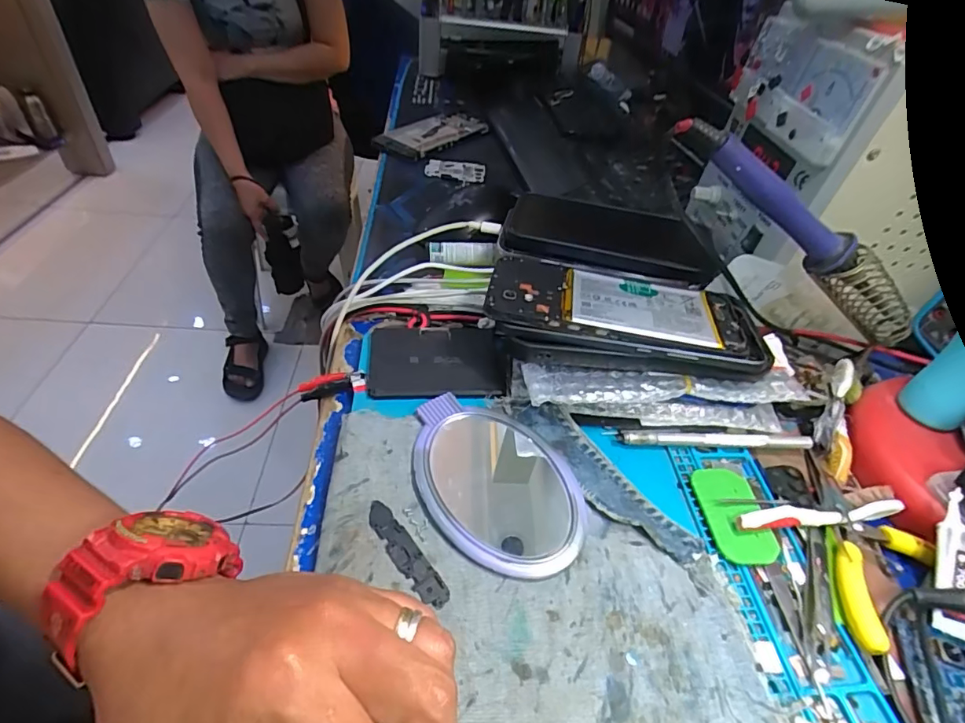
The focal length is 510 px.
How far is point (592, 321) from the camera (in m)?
0.321
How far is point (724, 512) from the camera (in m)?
0.281
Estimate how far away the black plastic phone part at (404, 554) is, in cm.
25.1
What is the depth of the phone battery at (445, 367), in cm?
34.9
